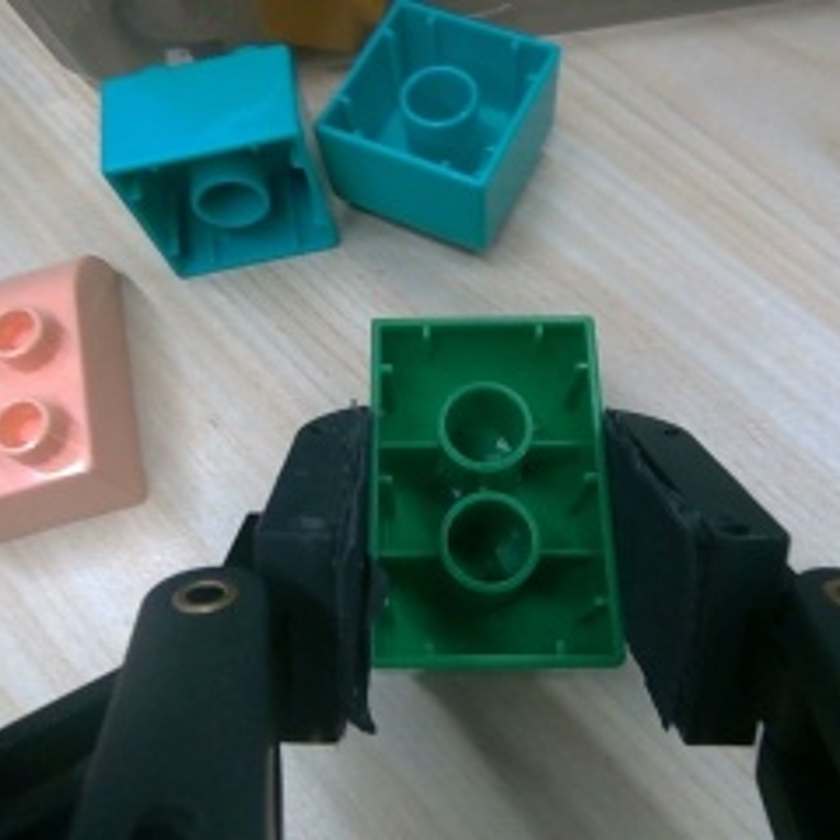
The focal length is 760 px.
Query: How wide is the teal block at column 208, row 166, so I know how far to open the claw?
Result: around 32 mm
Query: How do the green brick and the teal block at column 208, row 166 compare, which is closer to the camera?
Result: the green brick
